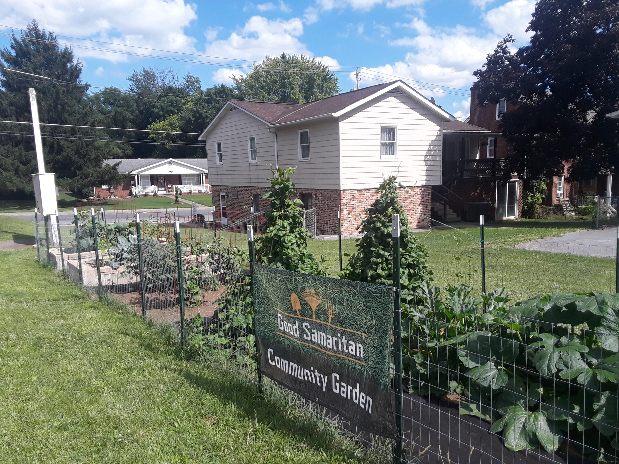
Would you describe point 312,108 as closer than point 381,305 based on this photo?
No

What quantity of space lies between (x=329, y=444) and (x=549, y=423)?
1522 mm

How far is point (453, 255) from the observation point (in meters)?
11.1

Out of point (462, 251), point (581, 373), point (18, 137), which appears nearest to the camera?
point (581, 373)

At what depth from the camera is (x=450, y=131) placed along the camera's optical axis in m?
22.2

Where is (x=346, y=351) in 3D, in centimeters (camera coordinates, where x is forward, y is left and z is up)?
(321, -26, -84)

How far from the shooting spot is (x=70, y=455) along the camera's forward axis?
347cm

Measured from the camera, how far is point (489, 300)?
4.16 metres

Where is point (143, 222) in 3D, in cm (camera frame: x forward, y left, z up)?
(1144, 416, 23)

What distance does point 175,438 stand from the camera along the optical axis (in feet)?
12.0

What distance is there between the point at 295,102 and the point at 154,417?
182 ft

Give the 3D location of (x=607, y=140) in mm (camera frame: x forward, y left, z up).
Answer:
(19203, -12573, 3845)

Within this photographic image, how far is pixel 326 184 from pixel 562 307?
608 inches

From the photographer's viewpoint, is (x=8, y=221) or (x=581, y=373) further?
(x=8, y=221)

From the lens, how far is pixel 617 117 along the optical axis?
15961mm

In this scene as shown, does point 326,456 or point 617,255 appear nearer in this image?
point 326,456

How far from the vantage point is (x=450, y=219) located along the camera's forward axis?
22.6 m

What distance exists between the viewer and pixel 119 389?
454 centimetres

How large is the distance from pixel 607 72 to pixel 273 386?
68.5 ft

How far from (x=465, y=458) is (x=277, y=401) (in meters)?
1.74

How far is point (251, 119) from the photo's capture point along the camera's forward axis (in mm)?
22516

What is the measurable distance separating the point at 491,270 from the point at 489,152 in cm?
1974

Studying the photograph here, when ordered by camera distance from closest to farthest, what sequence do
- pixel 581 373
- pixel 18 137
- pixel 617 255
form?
1. pixel 581 373
2. pixel 617 255
3. pixel 18 137
